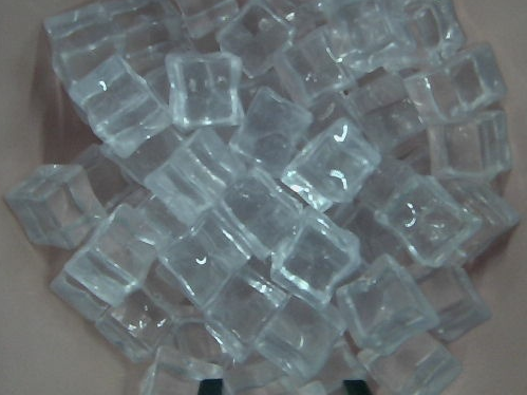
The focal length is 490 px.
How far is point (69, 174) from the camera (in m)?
0.167
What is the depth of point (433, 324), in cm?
16.2
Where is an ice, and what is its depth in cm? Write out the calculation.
Position in the image: (54, 204)
Edges: (36, 170), (79, 242)
Span in the image = √((79 − 36)² + (242 − 170)²) = 84 px
True span ≈ 3.0 cm
Depth = focal length × true span / span in the image = 490 × 3.0 / 84 = 17.5 cm
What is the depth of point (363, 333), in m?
0.165
